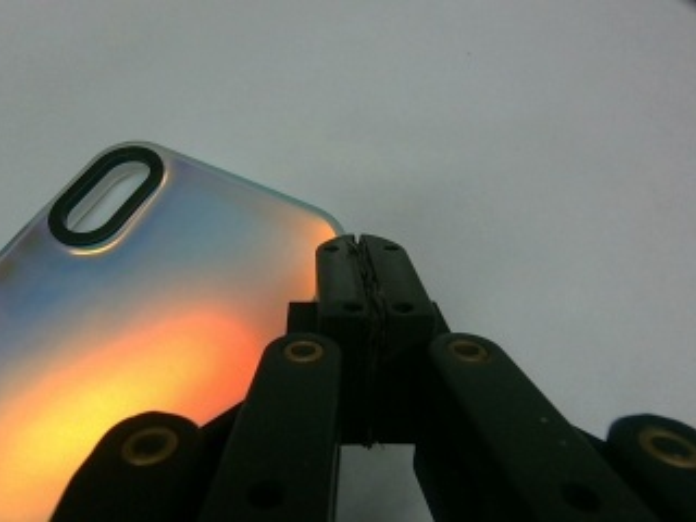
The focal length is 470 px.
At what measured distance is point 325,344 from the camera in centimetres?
7.2

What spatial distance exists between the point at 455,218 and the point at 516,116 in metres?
0.043

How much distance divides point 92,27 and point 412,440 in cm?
17.2

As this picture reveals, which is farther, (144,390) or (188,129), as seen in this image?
(188,129)

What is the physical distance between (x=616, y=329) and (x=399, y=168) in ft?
0.220

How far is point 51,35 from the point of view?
0.159 metres

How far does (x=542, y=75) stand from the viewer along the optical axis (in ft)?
0.504

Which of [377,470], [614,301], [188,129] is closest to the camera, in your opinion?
[377,470]

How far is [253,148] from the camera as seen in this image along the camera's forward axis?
0.449ft

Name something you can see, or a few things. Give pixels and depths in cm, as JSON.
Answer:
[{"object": "iridescent phone case", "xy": [125, 327], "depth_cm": 11.0}]

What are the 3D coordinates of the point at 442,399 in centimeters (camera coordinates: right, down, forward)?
(1.3, 1.9, 6.8)

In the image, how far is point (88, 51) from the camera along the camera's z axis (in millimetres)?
155

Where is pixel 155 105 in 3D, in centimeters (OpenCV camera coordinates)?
(-6.0, -4.9, 14.4)

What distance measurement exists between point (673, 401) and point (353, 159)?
0.312 feet

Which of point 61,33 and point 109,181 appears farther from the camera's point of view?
point 61,33

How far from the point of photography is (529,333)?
4.43 inches

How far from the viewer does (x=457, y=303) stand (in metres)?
0.116

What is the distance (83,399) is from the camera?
0.101 m
